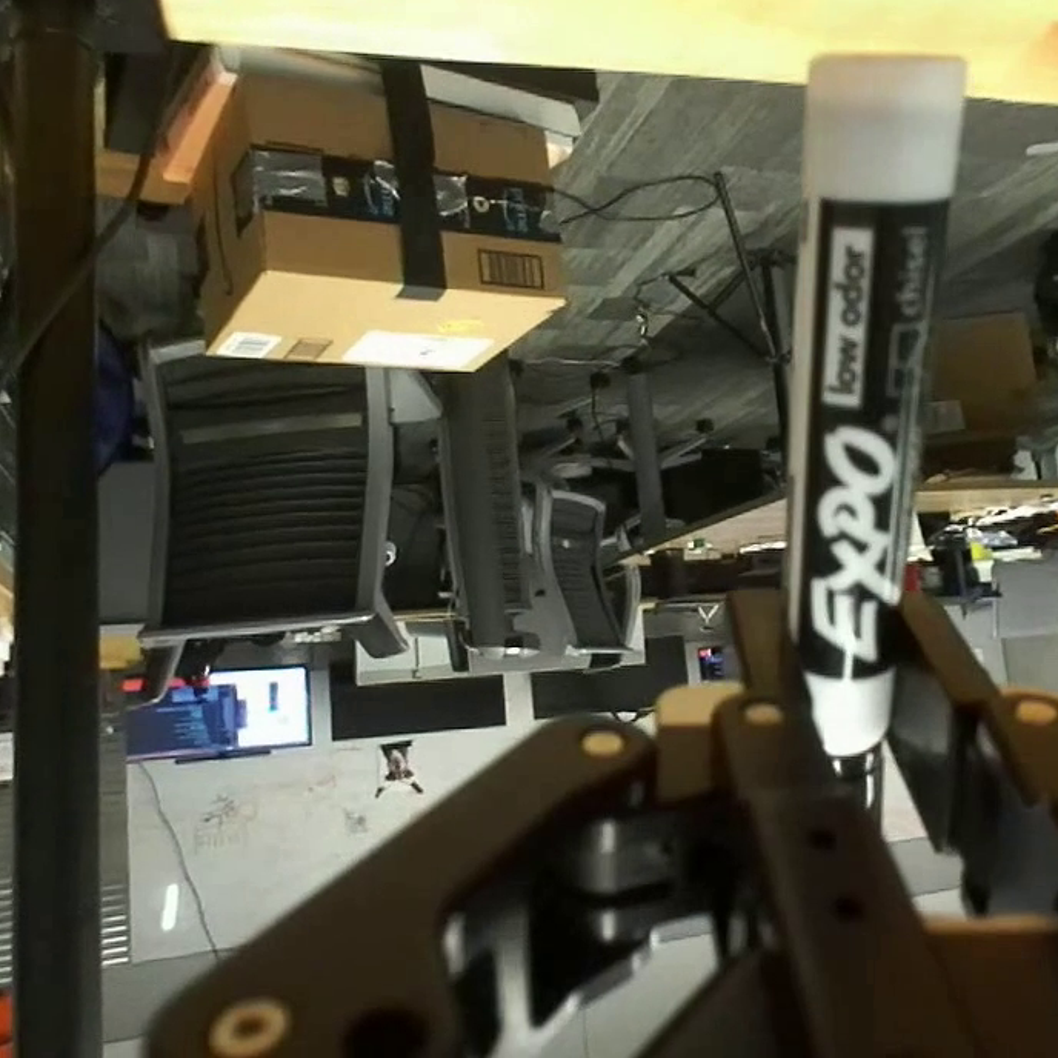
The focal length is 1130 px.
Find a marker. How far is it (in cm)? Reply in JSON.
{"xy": [883, 99], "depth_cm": 12.7}
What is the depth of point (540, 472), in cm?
386.2
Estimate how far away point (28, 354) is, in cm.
39.1
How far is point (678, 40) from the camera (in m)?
0.51
